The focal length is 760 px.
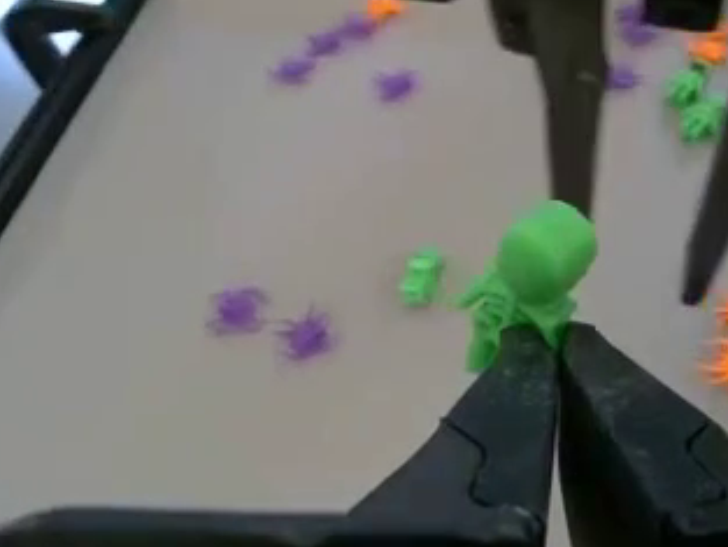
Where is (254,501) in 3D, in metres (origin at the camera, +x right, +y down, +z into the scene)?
(-0.046, 0.099, 0.340)

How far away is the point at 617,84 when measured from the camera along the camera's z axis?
44.1 centimetres

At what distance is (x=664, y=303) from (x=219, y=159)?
0.272 metres

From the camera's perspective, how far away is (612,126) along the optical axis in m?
0.425

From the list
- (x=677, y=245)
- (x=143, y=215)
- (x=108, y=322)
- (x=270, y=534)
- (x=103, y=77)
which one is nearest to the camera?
(x=270, y=534)

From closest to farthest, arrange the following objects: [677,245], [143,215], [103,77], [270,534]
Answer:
[270,534] < [677,245] < [143,215] < [103,77]

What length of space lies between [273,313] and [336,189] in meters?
0.085

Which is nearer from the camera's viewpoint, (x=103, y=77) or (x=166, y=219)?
(x=166, y=219)

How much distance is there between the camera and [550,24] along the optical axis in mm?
171

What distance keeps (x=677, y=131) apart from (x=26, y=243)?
1.245 ft

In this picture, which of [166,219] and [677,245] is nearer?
[677,245]

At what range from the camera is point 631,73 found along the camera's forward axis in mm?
446

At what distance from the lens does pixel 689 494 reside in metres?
0.059

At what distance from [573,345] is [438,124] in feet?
1.207

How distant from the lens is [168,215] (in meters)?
0.448

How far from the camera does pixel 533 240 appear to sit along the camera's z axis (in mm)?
110

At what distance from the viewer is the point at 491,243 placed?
0.395m

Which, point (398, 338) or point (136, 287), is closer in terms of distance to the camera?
point (398, 338)

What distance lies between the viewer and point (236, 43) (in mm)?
528

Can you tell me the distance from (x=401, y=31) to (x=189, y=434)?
29.6 cm

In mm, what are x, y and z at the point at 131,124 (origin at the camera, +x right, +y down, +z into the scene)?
(-147, -96, 498)

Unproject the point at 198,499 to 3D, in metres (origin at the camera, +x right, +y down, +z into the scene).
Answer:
(-0.071, 0.099, 0.346)

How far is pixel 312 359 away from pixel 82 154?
0.725 ft
